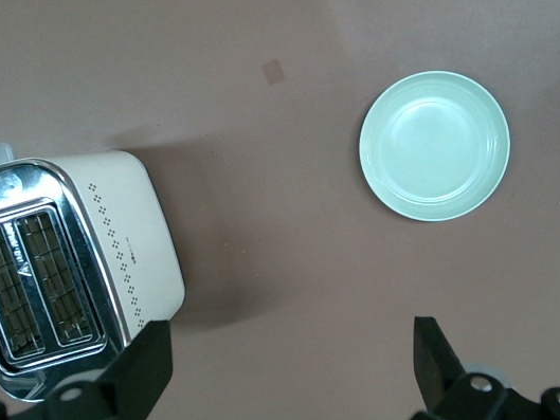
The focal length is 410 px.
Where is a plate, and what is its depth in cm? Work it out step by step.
Location: (434, 135)
Endpoints: (360, 145), (509, 145)
Apparent size = 509 − 360 = 149 px
True size ≈ 19.8 cm
Distance from the camera = focal length × true size / apparent size = 410 × 19.8 / 149 = 54.5 cm
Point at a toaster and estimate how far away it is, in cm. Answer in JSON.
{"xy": [78, 263], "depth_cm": 40.7}
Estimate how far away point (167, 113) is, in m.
0.571
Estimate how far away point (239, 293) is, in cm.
59.4
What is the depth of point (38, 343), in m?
0.419
